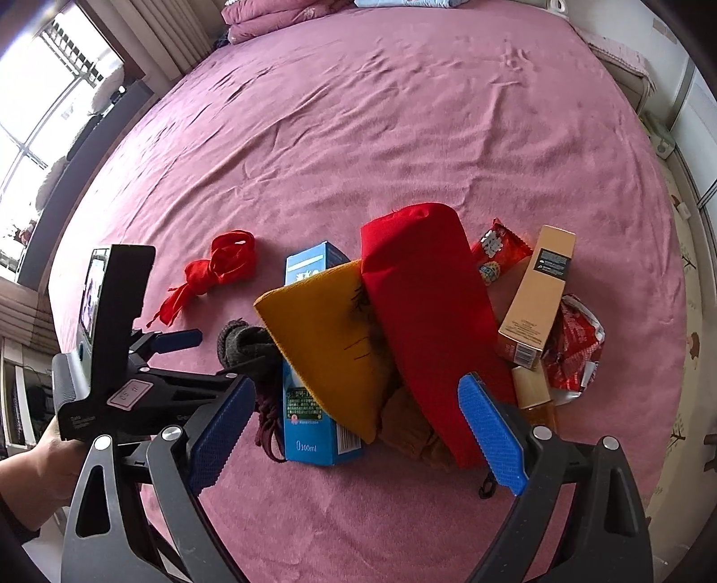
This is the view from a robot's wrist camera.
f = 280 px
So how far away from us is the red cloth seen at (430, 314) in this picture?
18.4 cm
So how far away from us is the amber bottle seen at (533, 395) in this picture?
17.2 cm
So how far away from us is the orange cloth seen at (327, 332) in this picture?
17.3 cm
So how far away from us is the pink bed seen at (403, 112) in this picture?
33.1 cm
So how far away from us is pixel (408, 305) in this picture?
18.2 cm
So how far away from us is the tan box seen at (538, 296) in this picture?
17.1 cm
